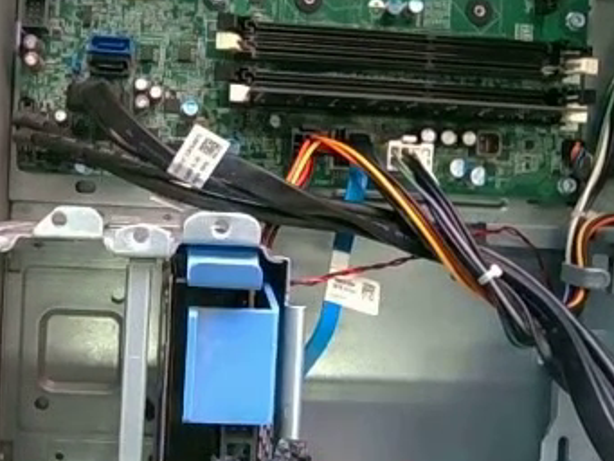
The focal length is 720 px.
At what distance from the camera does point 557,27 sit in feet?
1.07

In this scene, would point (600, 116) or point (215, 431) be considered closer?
point (215, 431)

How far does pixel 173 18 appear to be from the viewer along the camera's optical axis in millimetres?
292

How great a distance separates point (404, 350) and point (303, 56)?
14.1cm

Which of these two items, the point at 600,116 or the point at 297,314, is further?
the point at 600,116

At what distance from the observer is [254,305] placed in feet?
0.57

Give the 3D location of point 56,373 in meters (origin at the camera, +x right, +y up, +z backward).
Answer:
(-0.109, -0.063, -0.302)

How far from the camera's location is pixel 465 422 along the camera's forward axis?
0.34 metres

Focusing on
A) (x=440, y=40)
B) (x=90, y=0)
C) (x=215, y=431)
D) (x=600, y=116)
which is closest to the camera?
(x=215, y=431)

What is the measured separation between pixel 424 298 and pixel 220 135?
0.12m

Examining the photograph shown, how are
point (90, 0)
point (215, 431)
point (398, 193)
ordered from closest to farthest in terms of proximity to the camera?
1. point (215, 431)
2. point (398, 193)
3. point (90, 0)

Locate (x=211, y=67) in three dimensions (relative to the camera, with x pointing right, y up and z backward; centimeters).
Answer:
(-4.0, 6.8, -29.5)

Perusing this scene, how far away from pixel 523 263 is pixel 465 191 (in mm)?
45

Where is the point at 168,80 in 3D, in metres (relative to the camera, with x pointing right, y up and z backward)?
(-0.058, 0.063, -0.292)

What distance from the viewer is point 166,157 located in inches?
9.13

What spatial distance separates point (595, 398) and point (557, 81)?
145 millimetres

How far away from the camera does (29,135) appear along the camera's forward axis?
10.56 inches

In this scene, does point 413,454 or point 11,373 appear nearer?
point 11,373

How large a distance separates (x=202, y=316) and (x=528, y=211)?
0.22 m

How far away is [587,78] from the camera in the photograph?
0.34 m

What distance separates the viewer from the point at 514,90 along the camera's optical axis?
1.028 ft

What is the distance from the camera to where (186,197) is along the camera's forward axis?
239 mm

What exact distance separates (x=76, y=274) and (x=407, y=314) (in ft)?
0.49
